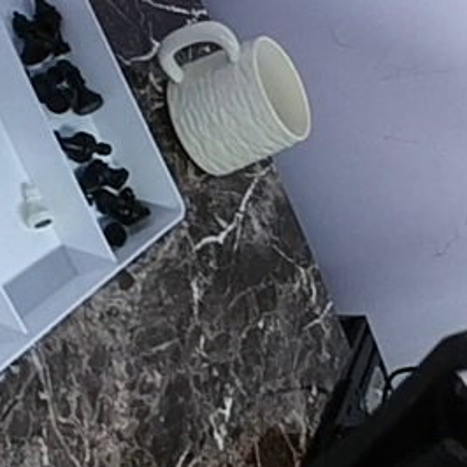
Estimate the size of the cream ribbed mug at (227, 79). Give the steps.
Real size ≈ 11.6 cm
Edge pixels: (203, 22), (261, 158)
Size in pixels = √((261 - 203)² + (158 - 22)²) = 148 px
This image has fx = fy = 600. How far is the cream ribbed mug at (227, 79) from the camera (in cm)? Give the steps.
Depth = focal length × real size / size in pixels = 600 × 11.6 / 148 = 47.0 cm
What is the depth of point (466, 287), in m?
0.671
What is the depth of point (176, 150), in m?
0.478
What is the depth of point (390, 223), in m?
0.682
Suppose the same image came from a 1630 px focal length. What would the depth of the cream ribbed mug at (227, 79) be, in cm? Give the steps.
Depth = focal length × real size / size in pixels = 1630 × 11.6 / 148 = 127.8 cm
